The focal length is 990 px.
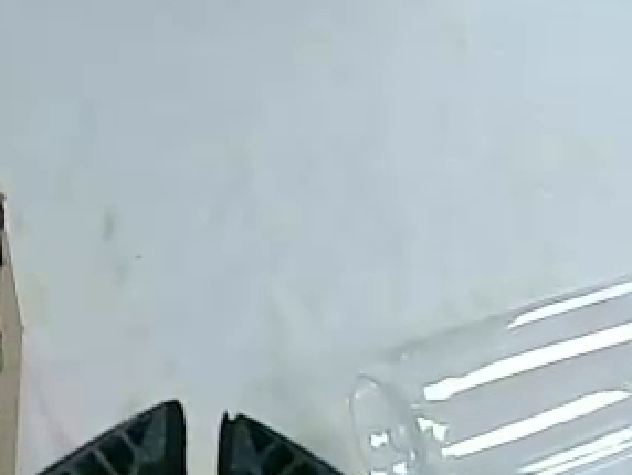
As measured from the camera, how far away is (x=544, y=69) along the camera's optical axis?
330 millimetres

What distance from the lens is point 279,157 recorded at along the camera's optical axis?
29.3 cm

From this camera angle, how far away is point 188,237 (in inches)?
10.62

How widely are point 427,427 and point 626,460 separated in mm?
47

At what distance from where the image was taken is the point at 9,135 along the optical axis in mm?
287

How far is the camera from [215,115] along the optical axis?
11.88 inches

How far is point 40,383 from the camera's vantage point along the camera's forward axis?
23.5 cm

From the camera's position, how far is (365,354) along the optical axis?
0.251 m

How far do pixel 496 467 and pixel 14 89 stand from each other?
0.586 feet

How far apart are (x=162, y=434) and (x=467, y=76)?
21.8 centimetres

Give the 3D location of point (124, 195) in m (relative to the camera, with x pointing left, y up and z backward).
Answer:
(0.054, 0.012, -0.278)

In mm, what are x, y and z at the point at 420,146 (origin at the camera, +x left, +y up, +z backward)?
(-31, 27, -302)

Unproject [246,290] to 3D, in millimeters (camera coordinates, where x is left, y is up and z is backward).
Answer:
(18, -14, -260)

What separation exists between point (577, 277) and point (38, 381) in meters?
0.145

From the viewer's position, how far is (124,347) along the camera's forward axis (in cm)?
24.4

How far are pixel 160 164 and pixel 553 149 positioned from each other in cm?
11.7

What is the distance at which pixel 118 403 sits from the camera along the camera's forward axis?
9.20 inches

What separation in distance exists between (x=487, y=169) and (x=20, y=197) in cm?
13.4
